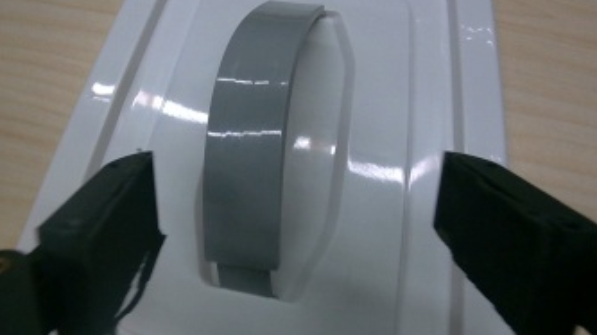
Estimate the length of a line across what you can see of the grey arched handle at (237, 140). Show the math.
Real span ≈ 2.4 cm
Opposite edges: (206, 135), (284, 149)
Span in the image = √((284 − 206)² + (149 − 135)²) = 79 px
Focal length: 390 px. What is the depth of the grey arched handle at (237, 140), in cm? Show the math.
Depth = focal length × real span ÷ span in the image = 390 × 2.4 ÷ 79 = 11.8 cm
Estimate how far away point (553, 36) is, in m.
0.18
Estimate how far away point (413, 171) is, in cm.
15.2
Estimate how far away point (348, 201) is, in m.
0.15
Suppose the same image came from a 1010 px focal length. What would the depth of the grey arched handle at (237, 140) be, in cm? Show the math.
Depth = focal length × real span ÷ span in the image = 1010 × 2.4 ÷ 79 = 30.7 cm
